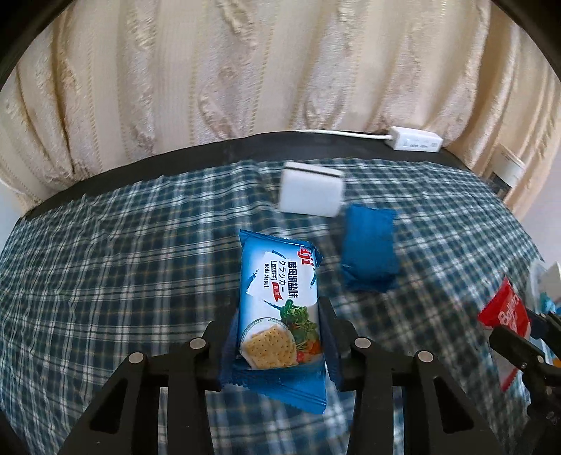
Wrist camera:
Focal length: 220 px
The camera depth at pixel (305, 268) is 12.7 centimeters.
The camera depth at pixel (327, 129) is 35.7 centimeters.
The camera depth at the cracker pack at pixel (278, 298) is 11.2 centimeters.
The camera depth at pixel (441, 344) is 13.5 centimeters.
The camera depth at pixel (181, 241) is 19.5 centimeters.
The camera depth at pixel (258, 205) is 22.3 centimeters.
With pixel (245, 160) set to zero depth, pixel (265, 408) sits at -17.1 centimeters.
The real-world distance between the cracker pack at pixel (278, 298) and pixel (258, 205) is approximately 13.3 centimeters.
